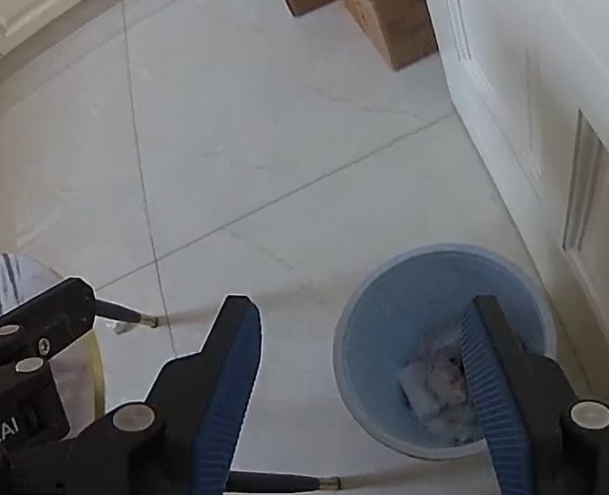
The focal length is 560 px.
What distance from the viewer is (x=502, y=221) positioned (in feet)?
3.025

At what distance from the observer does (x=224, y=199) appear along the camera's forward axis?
45.55 inches

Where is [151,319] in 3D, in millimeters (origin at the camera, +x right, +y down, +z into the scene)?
(-316, 154, 1119)

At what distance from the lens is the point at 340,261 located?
1011 millimetres

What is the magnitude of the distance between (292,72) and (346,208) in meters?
0.374

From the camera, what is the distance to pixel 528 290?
60.5 centimetres

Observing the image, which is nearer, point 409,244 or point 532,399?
point 532,399

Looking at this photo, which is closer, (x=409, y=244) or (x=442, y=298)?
(x=442, y=298)

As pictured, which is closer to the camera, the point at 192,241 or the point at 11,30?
the point at 192,241

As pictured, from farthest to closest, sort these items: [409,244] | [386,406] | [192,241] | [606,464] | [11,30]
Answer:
[11,30], [192,241], [409,244], [386,406], [606,464]

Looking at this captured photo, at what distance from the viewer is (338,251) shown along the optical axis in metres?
1.020

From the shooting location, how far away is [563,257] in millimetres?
640

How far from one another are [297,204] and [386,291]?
434 millimetres

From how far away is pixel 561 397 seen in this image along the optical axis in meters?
0.084

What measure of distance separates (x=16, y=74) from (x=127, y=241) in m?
0.931

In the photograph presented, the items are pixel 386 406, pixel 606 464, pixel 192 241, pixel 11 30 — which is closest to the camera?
pixel 606 464

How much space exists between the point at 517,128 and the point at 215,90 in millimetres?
849

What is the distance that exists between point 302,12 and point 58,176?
776 millimetres

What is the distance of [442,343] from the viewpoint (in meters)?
0.810

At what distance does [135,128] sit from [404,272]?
3.005 ft

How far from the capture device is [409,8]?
3.140 ft

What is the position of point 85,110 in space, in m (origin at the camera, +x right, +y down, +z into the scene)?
(-0.622, -0.363, 1.444)

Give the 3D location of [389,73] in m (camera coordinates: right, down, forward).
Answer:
(0.176, -0.361, 1.111)
